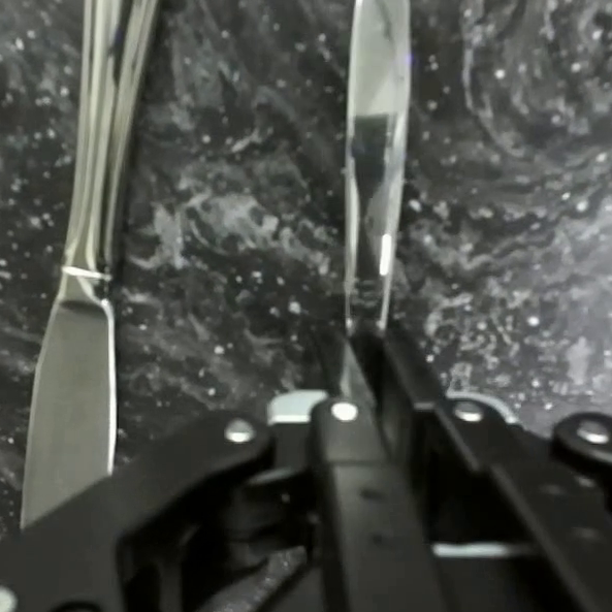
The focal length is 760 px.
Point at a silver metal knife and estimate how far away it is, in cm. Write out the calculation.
Pixel: (382, 9)
Endpoints: (345, 132), (405, 134)
Size in the image = √((405 - 345)² + (134 - 132)²) = 60 px
Real size ≈ 1.3 cm
Distance from the camera = focal length · real size / size in the image = 760 · 1.3 / 60 = 16.5 cm
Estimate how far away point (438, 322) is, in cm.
16.9
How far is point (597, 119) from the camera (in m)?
0.155
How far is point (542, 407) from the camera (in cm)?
17.4
